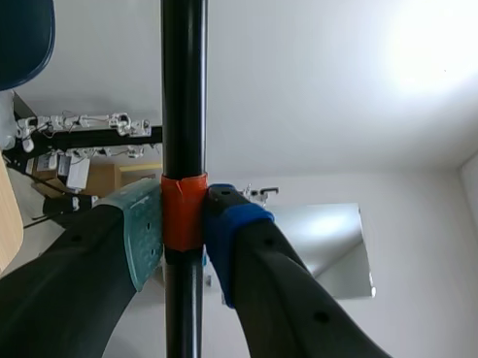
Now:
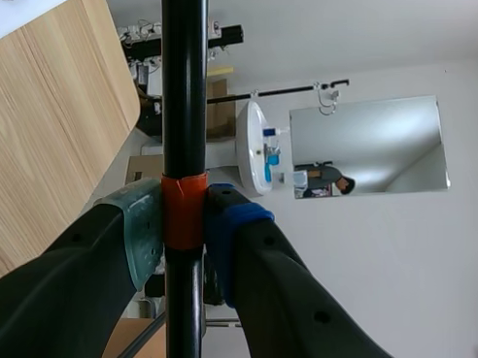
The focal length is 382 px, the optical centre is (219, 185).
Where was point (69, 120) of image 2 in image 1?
out of view
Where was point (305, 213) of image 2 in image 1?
[233, 320]
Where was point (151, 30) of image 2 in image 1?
[76, 122]
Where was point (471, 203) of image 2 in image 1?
[396, 310]
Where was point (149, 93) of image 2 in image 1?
[69, 185]
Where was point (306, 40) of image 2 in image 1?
[237, 143]
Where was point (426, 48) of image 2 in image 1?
[347, 158]
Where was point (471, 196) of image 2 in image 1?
[395, 303]
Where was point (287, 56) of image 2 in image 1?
[217, 157]
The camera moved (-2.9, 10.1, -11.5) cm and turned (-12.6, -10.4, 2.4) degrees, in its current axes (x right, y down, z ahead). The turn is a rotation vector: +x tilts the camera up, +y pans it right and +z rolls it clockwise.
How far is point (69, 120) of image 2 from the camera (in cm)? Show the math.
Same point in image 1: out of view, so can't triangulate
Depth ≈ 48.2 cm
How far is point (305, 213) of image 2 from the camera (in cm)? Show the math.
Same point in image 1: (233, 320)
Lens distortion: small
With the camera's turn undone = (233, 320) rotated by (12.6, 10.4, -2.4) degrees = (305, 231)
Shift in y = 231 - 213 = 18 px
Pixels from centre = 231 - 185 = 46 px
Depth = (focal length · move down - pixels from centre · move ahead) / shift = (382 · 10.1 - 46 · (-11.5)) / 18 = (3858.2 - (-529)) / 18 = 4387.2 / 18 = 243.7 cm
